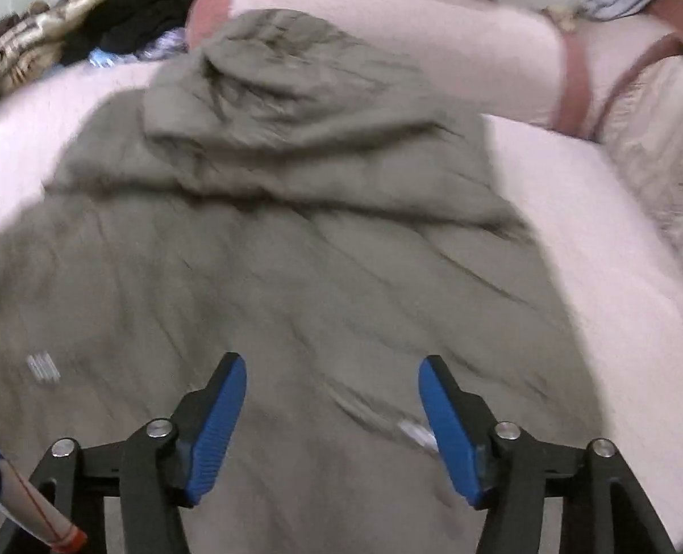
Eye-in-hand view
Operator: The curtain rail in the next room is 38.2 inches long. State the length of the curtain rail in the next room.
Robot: The curtain rail in the next room is 38.2 inches long.
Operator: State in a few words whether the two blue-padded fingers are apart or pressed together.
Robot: Apart, with the gripper open
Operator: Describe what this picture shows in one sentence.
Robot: A gripper with blue-padded fingers is held above a grey-green padded fabric item spread over a pale pink surface, with more fabrics and cushions around it.
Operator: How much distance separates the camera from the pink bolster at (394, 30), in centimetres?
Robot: Maybe 49.0 centimetres.
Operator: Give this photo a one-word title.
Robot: Fabric
